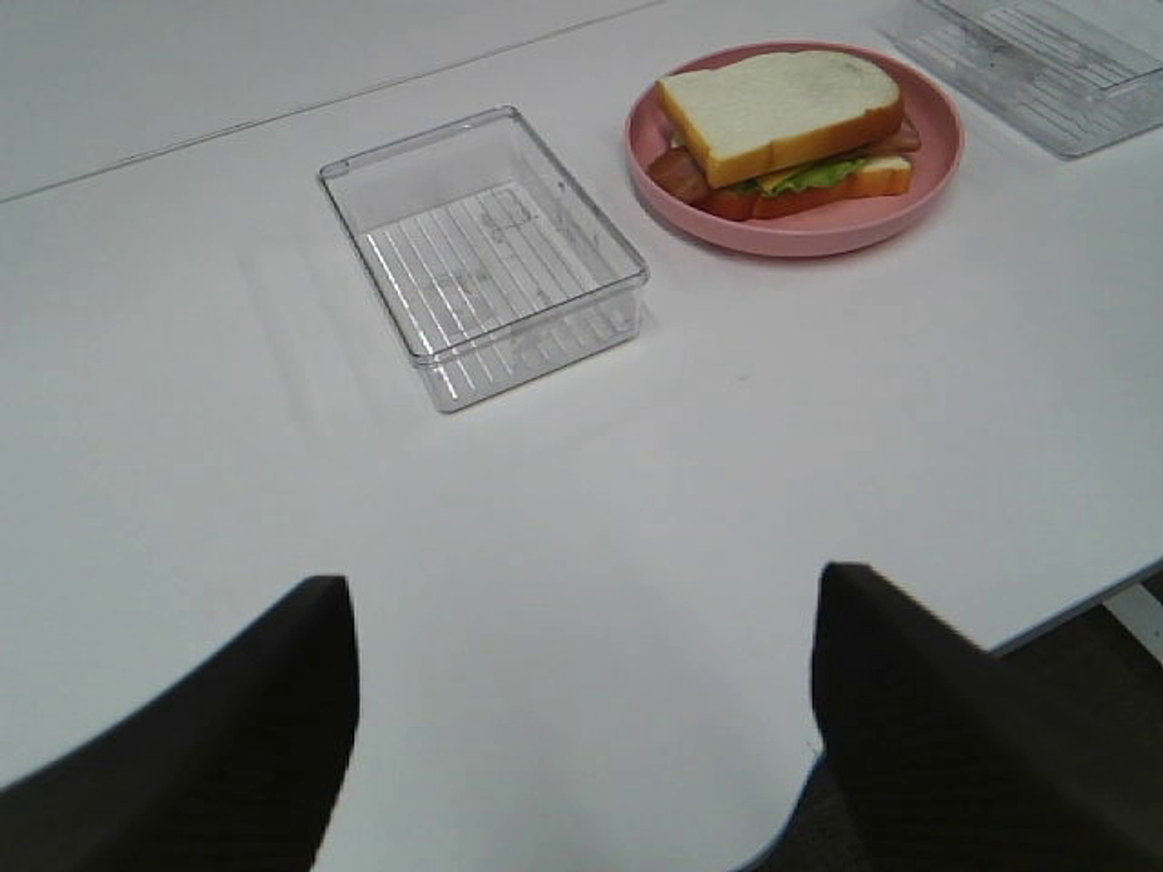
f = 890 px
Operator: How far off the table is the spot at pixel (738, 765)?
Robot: It's 0 centimeters up.
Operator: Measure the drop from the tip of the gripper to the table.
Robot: The drop is 25 centimeters.
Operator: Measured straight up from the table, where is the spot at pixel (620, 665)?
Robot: It's 0 centimeters up.
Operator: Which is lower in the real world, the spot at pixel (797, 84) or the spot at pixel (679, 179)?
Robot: The spot at pixel (679, 179) is lower.
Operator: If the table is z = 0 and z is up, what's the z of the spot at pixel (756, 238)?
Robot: It's 2 centimeters up.
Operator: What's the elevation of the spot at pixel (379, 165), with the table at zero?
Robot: It's 4 centimeters up.
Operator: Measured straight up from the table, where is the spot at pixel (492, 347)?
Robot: It's 3 centimeters up.
